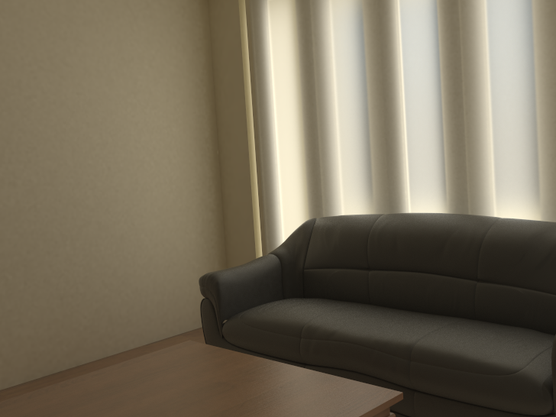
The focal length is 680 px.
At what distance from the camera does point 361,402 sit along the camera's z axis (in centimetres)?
231

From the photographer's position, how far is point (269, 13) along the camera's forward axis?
4.75 meters

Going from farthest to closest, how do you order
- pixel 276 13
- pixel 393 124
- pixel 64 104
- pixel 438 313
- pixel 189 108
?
pixel 189 108 > pixel 276 13 > pixel 64 104 > pixel 393 124 > pixel 438 313

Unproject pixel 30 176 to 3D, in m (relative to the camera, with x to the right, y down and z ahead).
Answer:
(-1.54, -0.20, 4.25)

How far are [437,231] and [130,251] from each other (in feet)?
7.33

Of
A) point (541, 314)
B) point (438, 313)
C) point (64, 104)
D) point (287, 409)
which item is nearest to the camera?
point (287, 409)

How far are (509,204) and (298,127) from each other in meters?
1.61

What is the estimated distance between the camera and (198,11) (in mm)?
5156

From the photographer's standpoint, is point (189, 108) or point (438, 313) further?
point (189, 108)

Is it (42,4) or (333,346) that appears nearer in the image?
(333,346)

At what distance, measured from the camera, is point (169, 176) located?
5.01 meters

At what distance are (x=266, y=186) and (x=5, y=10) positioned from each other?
81.4 inches

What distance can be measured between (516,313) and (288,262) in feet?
4.92

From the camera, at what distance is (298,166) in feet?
15.5

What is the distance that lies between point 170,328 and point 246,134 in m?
1.54

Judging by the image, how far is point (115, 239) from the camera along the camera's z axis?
15.4 ft

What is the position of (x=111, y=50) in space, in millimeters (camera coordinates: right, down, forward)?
(-1141, -1079, 4632)

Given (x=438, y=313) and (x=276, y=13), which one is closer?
(x=438, y=313)

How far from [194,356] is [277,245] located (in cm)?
207

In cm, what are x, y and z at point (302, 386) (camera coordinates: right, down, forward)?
(9, 65, 251)

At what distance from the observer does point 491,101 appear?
366cm

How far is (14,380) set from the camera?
13.9 feet

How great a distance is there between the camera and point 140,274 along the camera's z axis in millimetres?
4846
